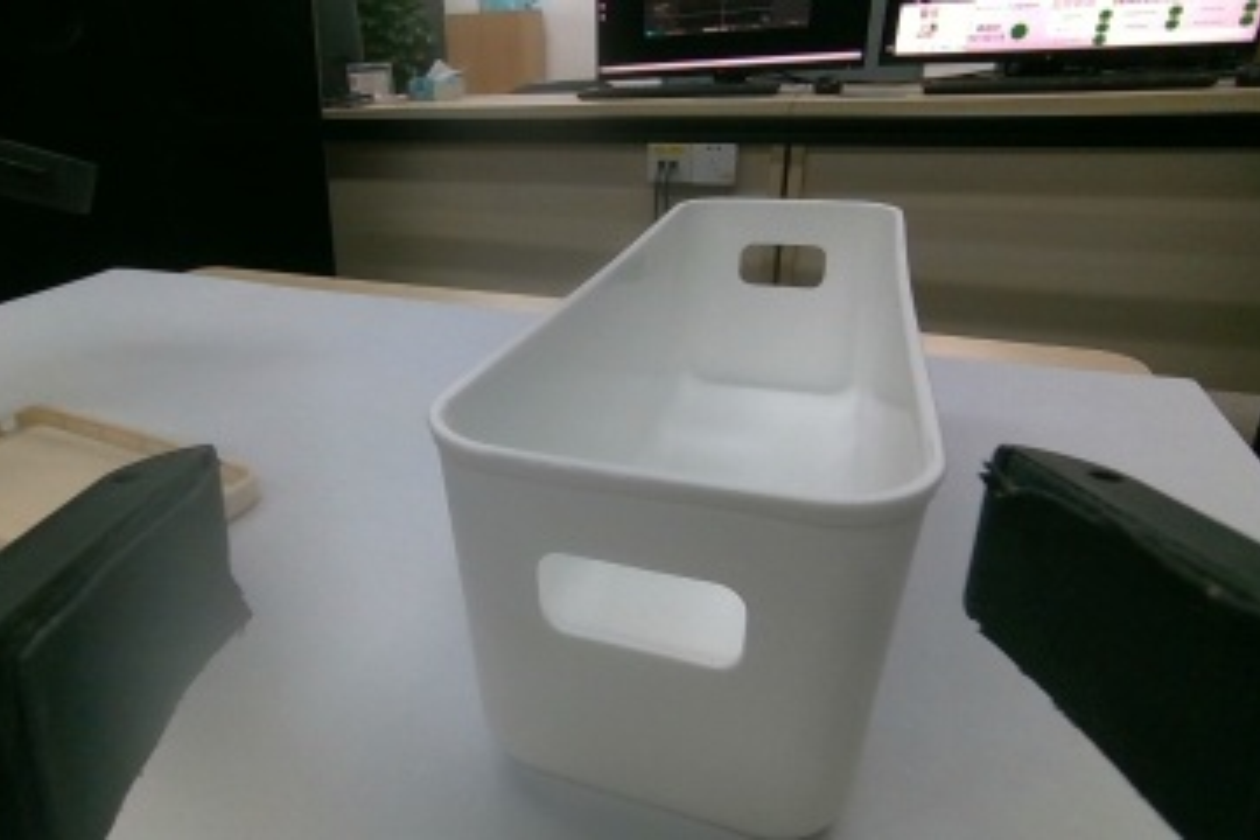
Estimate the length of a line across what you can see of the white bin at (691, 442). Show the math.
Physical size: about 9.3 cm
Opposite edges: (459, 569), (935, 485)
Size in the image = sqrt((935 - 459)^2 + (569 - 485)^2) = 483 px
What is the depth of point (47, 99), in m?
1.442
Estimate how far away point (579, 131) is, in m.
1.212
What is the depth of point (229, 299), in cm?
58.5
